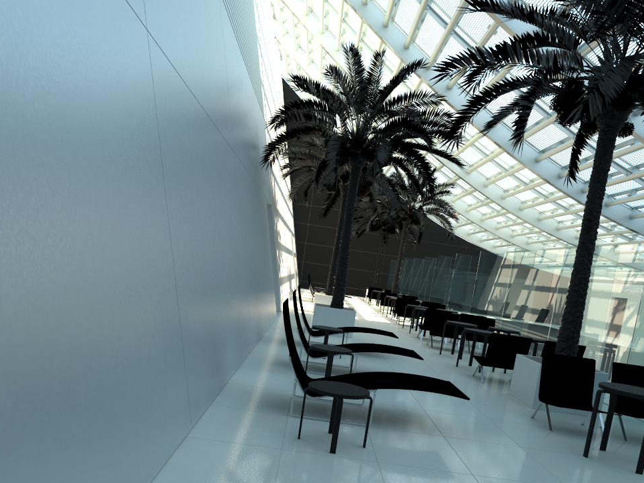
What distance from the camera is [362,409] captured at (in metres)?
6.49

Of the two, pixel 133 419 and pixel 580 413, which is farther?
pixel 580 413

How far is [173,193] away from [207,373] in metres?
1.83

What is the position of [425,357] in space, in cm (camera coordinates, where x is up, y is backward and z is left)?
(-242, -1207, -219)

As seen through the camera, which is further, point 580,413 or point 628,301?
point 628,301

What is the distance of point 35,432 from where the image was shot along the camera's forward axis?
7.42ft

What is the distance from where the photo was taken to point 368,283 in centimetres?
3893

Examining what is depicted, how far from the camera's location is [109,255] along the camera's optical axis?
3.42 m

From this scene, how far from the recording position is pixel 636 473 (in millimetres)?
5384

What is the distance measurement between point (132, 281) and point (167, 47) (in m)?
2.77

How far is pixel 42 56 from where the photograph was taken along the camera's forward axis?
2906 mm

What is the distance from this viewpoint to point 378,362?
408 inches

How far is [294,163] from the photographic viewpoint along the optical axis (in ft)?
62.9

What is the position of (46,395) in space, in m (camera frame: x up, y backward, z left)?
(-0.65, -2.41, 1.18)

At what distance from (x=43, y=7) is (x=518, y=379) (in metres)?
7.86

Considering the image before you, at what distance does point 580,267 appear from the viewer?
8616 millimetres

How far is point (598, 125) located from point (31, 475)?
8786mm

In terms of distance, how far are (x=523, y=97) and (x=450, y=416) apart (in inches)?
161

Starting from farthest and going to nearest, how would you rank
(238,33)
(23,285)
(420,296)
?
(420,296) > (238,33) > (23,285)

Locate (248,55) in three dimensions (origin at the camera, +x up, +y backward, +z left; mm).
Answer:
(4310, -14804, 1737)

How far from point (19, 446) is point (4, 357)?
35 cm

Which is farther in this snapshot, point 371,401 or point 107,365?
point 371,401

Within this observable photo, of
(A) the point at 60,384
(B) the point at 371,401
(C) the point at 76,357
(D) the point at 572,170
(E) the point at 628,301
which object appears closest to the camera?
(A) the point at 60,384
